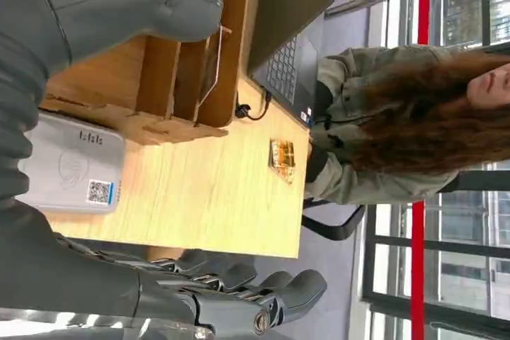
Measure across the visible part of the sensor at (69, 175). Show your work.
True span ≈ 8.1 cm
Endpoints: (61, 209), (82, 123)
Span in pixels = √((82 - 61)² + (209 - 123)²) = 89 px
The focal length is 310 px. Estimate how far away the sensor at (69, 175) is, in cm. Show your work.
Distance from the camera = focal length · true span / span in pixels = 310 · 8.1 / 89 = 28.2 cm
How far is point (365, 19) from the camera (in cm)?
373.7
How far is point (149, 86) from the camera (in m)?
0.29
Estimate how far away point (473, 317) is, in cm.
251.6
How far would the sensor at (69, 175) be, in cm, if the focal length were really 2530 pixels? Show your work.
Distance from the camera = focal length · true span / span in pixels = 2530 · 8.1 / 89 = 230.3 cm
